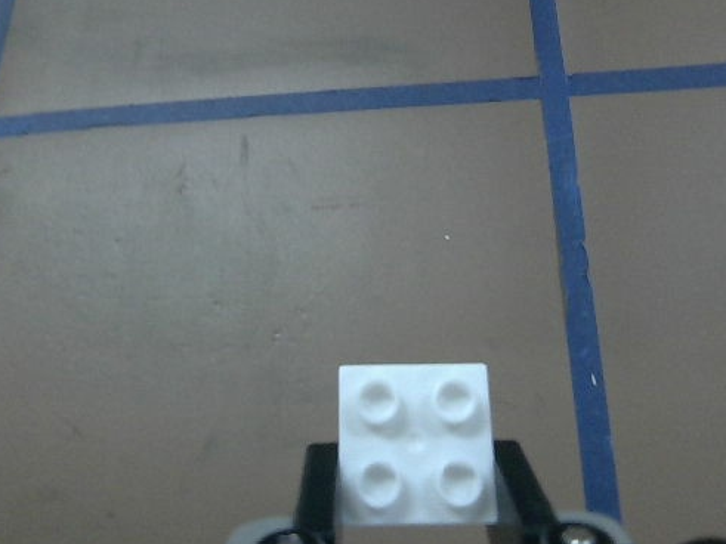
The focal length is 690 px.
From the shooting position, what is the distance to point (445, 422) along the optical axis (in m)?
0.144

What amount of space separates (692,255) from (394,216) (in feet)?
0.332

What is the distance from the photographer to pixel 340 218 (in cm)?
25.1

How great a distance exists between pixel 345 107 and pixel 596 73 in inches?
3.78

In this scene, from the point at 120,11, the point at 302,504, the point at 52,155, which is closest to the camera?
the point at 302,504

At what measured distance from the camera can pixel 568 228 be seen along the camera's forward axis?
238 millimetres

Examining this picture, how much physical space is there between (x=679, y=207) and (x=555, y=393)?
7.8 cm

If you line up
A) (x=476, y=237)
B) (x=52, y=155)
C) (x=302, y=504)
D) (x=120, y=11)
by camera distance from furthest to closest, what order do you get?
(x=120, y=11) > (x=52, y=155) > (x=476, y=237) > (x=302, y=504)

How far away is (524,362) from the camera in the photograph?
0.738 feet

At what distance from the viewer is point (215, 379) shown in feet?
0.782

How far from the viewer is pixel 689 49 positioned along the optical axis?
25.3 centimetres

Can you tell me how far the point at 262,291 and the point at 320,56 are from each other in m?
0.101

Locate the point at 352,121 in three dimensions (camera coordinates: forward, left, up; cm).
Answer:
(26.4, 0.4, 5.8)

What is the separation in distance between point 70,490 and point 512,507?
16.3 cm

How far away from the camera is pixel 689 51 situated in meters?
0.253

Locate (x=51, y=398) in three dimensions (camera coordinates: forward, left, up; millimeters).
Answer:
(244, 110, -44)

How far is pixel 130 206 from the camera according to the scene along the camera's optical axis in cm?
26.6

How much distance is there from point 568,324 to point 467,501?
0.103 meters

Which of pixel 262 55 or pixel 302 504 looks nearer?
pixel 302 504

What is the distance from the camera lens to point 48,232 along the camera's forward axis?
267mm

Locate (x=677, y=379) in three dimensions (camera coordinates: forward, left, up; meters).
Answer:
(0.216, -0.098, -0.033)

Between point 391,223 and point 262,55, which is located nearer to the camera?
point 391,223

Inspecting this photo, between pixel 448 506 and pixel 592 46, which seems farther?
pixel 592 46
